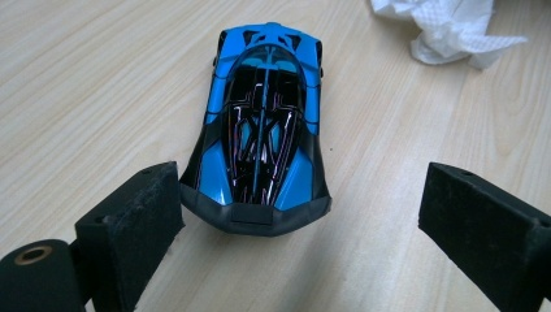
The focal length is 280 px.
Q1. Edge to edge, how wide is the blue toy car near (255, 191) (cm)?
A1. 6.1 cm

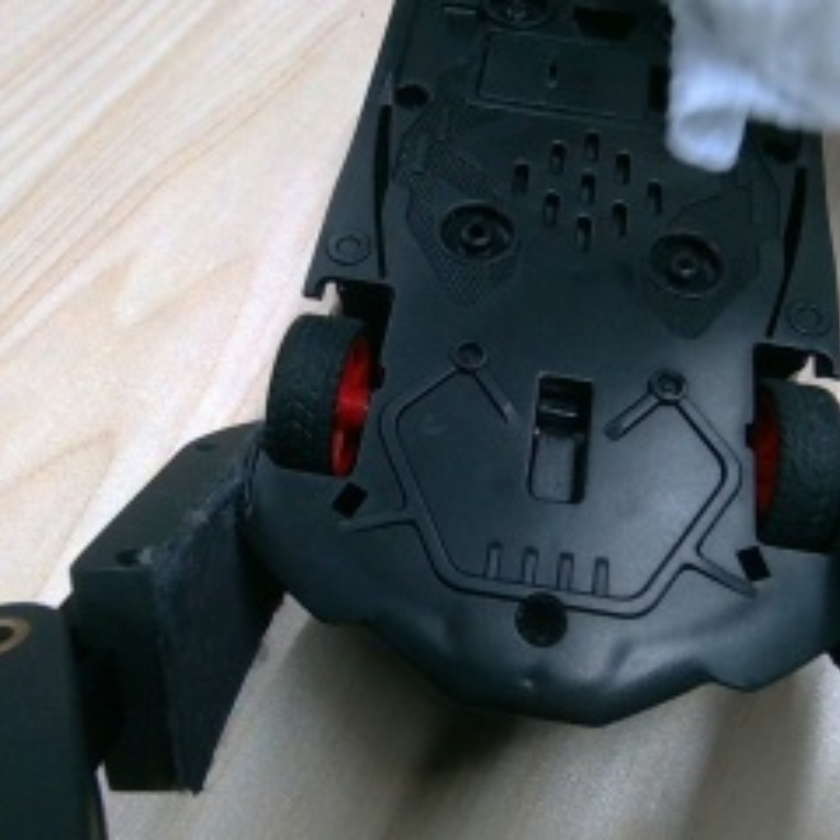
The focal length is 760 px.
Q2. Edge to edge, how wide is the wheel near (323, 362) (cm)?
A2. 1.1 cm

